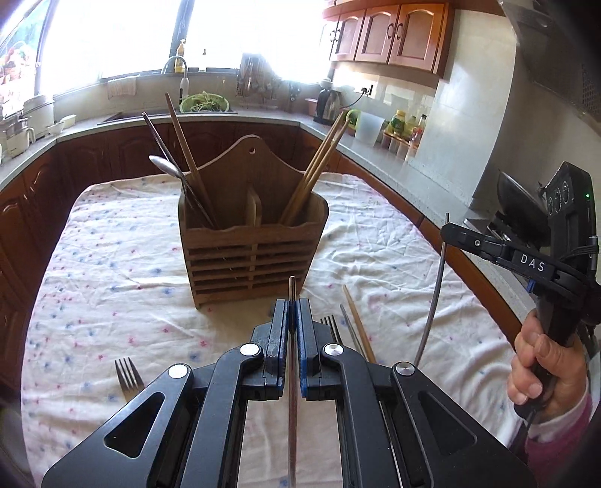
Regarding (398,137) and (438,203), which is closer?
(438,203)

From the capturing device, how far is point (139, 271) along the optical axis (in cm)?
27.8

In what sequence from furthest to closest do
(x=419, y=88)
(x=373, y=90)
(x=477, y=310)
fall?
(x=373, y=90)
(x=419, y=88)
(x=477, y=310)

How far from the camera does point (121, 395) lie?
0.150 m

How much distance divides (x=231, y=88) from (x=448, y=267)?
1644 millimetres

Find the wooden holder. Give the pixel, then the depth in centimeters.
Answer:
(251, 240), 22.2 centimeters

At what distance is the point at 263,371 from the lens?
0.067 m

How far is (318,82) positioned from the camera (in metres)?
1.597

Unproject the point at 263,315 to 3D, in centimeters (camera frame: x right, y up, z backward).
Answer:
(-3.2, -8.4, -27.2)

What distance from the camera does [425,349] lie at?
26.4 cm

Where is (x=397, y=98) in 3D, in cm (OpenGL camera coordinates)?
(66.9, 91.5, -110.2)

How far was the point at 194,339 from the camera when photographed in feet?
0.746

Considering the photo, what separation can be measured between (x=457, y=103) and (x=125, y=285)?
1137 mm

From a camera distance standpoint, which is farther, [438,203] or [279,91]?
[279,91]

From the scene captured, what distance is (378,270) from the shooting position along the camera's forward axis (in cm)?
37.6

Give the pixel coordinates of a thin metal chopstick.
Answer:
[292,297]

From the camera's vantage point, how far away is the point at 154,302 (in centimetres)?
24.9

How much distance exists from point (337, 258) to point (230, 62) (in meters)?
1.745

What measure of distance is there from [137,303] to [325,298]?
25.1 cm
